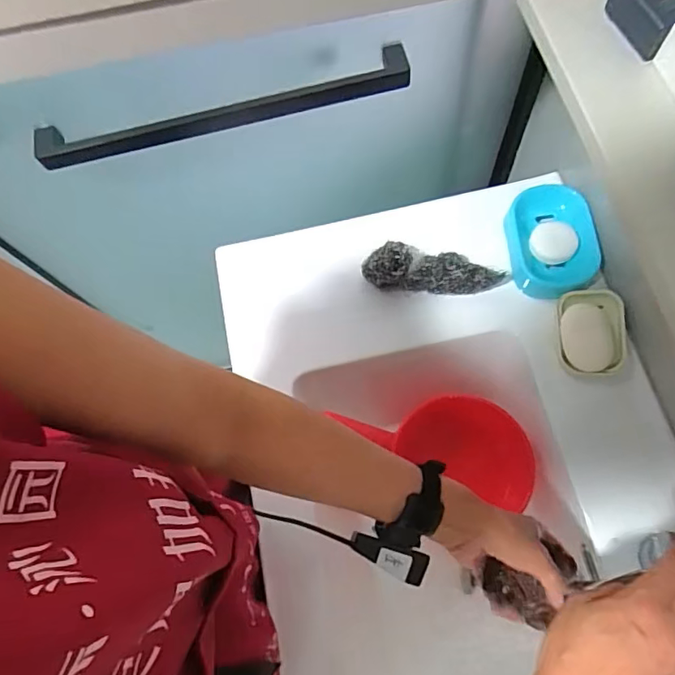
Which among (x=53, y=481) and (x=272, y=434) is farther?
(x=272, y=434)

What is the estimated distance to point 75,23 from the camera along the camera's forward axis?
15.42 inches

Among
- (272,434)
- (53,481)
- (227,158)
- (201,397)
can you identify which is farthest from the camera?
(227,158)

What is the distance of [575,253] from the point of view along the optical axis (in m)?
0.660

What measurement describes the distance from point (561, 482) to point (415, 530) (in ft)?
0.962

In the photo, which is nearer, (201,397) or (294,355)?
(201,397)

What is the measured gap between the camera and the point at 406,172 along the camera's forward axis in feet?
2.400

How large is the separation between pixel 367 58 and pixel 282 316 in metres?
0.352

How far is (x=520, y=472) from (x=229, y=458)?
15.69 inches

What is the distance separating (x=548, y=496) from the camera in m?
0.656

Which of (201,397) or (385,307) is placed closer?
(201,397)

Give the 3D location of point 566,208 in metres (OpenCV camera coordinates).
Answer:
(0.301, -0.170, 0.673)

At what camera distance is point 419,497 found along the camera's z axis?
451 mm

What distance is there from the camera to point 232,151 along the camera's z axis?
0.658 m

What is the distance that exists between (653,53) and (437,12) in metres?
0.288

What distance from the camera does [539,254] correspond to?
0.665 m

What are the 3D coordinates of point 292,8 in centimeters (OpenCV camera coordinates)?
(-3.5, -25.8, 40.2)

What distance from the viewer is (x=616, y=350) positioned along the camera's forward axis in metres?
0.622

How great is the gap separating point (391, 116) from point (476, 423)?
0.411m

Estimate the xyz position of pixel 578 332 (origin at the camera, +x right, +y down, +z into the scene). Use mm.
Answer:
(299, -7, 637)

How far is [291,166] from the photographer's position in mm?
686

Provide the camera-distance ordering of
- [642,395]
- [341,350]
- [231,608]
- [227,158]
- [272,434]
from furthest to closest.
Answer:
1. [341,350]
2. [227,158]
3. [642,395]
4. [231,608]
5. [272,434]

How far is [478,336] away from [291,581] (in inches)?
15.38
